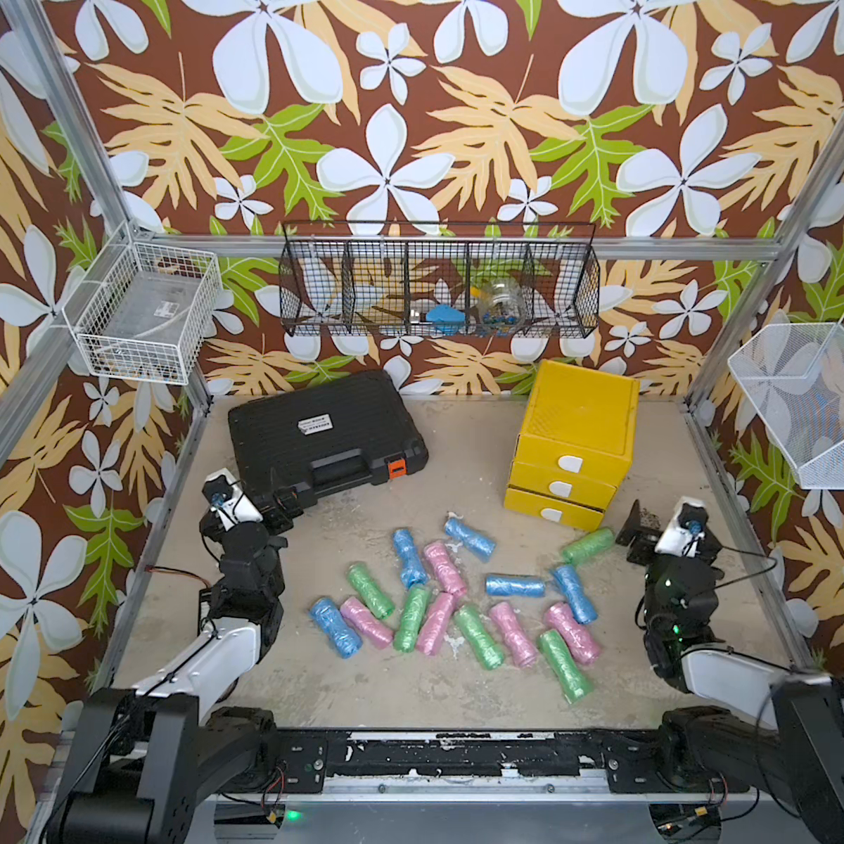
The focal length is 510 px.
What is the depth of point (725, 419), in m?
1.17
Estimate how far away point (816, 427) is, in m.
0.92
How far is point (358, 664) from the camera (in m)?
0.85
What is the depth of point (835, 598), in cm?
84.7
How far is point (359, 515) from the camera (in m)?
1.04
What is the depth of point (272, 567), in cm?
68.0
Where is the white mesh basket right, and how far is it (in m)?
(842, 407), 0.830 m
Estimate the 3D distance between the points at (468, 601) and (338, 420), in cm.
45.7
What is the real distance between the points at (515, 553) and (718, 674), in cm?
42.7
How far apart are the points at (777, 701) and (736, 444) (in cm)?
78.7
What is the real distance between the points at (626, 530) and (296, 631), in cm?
57.1
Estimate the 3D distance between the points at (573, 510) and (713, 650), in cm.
36.2
